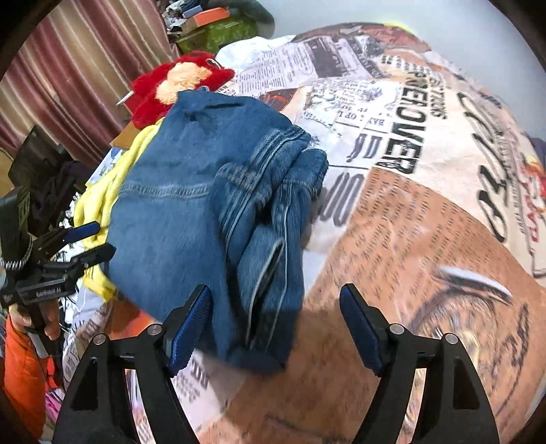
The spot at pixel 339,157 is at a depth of 21.8 cm.
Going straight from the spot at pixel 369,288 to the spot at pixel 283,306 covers 7.1 cm.
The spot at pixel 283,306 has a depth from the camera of 15.7 cm.
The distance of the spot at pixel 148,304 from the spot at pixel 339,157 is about 24.0 cm.
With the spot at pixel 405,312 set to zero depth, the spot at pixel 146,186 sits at 7.1 cm.
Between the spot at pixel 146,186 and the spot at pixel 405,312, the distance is 28.7 cm.
